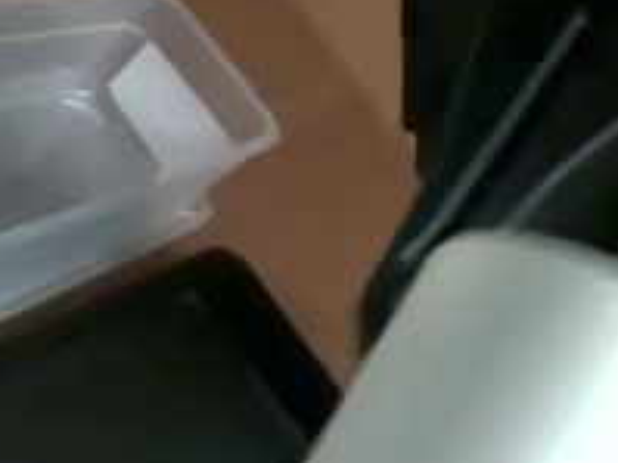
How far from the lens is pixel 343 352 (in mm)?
763

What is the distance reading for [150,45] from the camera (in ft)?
2.273

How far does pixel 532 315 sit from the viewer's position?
0.119 m

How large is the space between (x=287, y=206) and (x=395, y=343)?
698 mm

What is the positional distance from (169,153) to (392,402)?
0.606 meters

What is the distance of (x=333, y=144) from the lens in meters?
0.942

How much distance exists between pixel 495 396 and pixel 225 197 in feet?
2.203

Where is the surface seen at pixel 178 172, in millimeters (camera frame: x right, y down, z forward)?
(-73, -34, 604)

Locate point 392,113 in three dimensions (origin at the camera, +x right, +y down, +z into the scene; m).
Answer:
(0.090, -0.122, 1.044)

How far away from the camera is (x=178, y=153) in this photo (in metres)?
0.713

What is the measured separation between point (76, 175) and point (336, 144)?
325 mm

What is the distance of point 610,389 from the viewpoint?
11.1cm

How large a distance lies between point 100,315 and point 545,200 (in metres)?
0.477

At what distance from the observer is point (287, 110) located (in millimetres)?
919

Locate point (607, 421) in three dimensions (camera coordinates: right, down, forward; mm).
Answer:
(33, 21, 109)

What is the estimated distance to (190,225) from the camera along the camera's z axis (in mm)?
723

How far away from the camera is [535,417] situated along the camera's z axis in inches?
4.39
